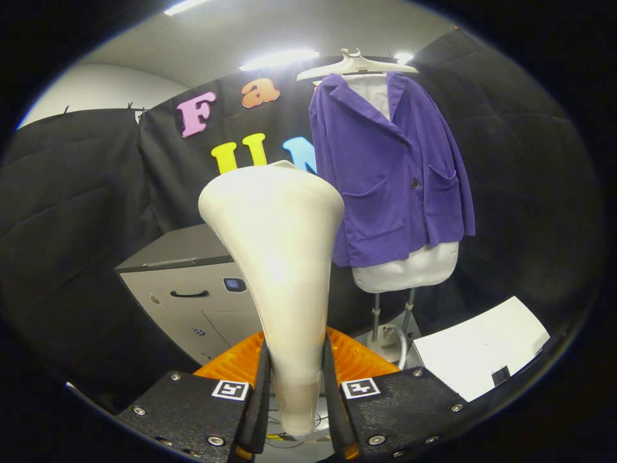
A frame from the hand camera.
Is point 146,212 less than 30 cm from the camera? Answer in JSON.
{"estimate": false}
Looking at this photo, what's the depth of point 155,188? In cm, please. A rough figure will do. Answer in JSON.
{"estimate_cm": 68}
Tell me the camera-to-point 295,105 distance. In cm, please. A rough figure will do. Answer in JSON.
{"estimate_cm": 61}
